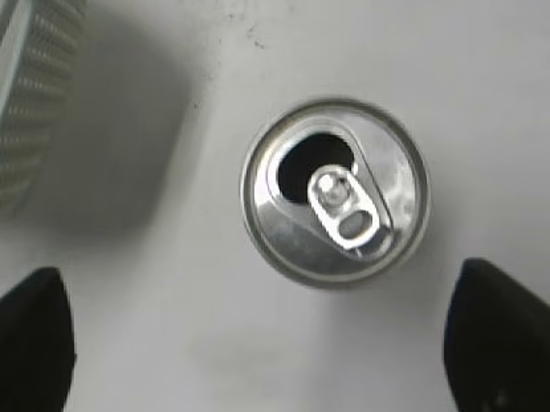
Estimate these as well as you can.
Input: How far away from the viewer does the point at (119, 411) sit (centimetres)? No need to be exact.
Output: 30 centimetres
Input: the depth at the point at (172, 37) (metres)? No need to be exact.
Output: 0.30 metres
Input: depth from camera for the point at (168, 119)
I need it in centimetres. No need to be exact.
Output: 30 centimetres
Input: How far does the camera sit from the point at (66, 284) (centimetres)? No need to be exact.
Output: 30 centimetres
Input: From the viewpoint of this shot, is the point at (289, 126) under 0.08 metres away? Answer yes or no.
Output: no
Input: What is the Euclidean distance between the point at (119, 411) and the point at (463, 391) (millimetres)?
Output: 221 millimetres
